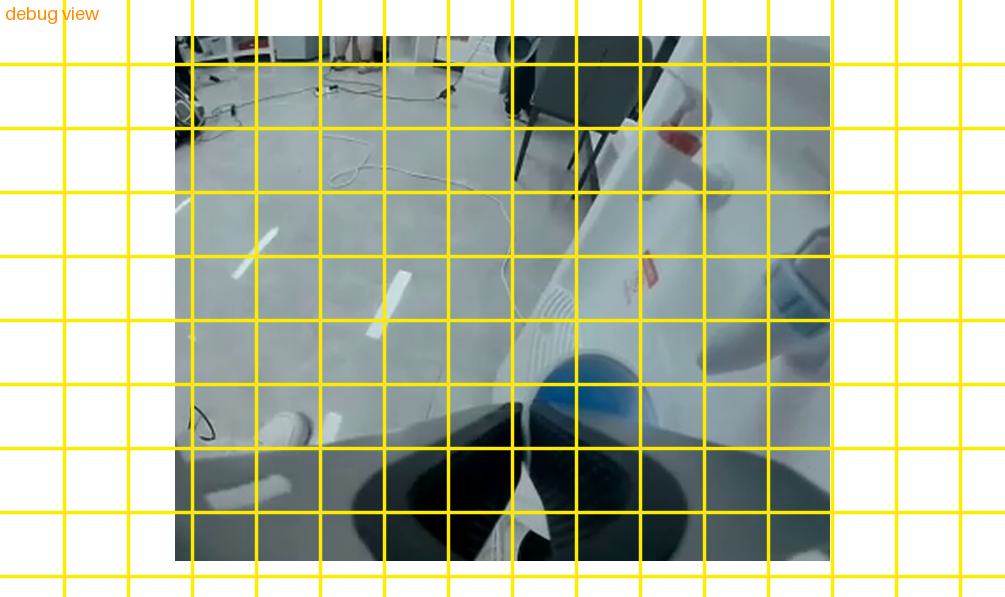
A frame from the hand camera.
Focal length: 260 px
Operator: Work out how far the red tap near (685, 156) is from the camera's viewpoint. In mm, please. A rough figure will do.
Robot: In camera coordinates, the red tap near (685, 156) has a depth of 107 millimetres.
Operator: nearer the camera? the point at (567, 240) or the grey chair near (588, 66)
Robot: For the point at (567, 240) versus the grey chair near (588, 66), closer to the camera is the grey chair near (588, 66).
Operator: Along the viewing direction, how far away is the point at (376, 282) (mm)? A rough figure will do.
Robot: The camera sees the point at (376, 282) at a depth of 797 millimetres.
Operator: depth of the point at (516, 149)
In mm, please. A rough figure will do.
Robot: The z-distance from the camera to the point at (516, 149) is 1504 millimetres.
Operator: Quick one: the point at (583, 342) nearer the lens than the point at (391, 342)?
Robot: Yes.
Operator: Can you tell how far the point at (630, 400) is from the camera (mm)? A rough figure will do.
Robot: In camera coordinates, the point at (630, 400) has a depth of 117 millimetres.
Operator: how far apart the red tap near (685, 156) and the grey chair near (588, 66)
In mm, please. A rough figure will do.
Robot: A string stretched from the red tap near (685, 156) to the grey chair near (588, 66) would measure 965 millimetres.
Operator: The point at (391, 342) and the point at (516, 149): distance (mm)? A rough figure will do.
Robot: A string stretched from the point at (391, 342) to the point at (516, 149) would measure 1375 millimetres.
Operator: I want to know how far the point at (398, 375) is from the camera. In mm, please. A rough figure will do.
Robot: The depth at the point at (398, 375) is 666 millimetres.
